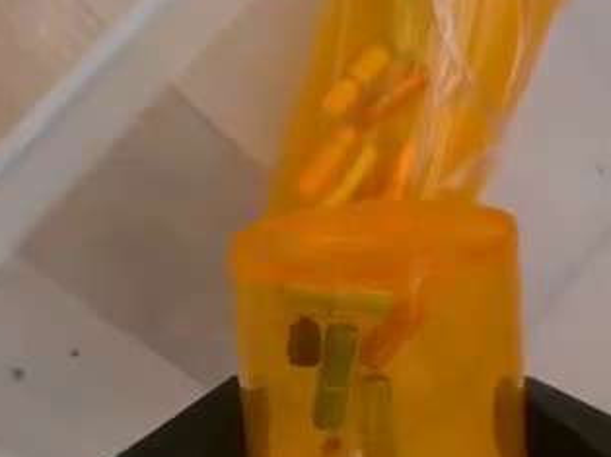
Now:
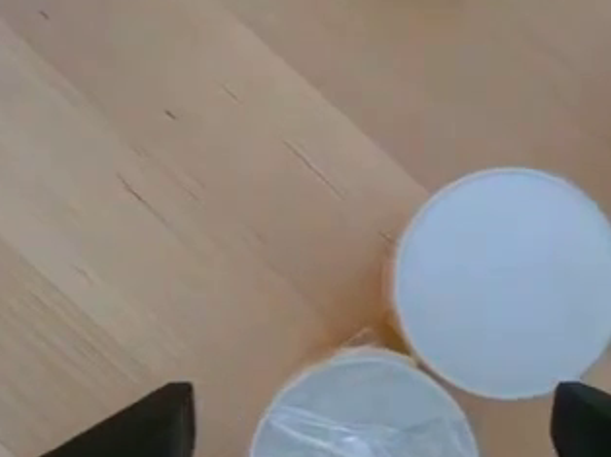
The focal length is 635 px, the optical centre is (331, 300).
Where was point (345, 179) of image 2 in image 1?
out of view
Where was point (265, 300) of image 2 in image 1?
out of view
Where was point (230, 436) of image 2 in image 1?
out of view
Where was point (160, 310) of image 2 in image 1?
out of view
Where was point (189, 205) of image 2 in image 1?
out of view
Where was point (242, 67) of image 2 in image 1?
out of view
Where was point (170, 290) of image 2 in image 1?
out of view
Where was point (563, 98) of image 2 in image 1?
out of view
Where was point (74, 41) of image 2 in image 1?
out of view
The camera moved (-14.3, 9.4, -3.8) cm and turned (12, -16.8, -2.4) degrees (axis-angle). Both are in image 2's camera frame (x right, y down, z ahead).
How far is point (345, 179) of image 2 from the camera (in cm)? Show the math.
Match in image 1: out of view, so can't triangulate
Estimated depth ≈ 18.3 cm
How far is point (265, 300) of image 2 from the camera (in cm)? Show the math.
Match in image 1: out of view, so can't triangulate
Estimated depth ≈ 18.5 cm
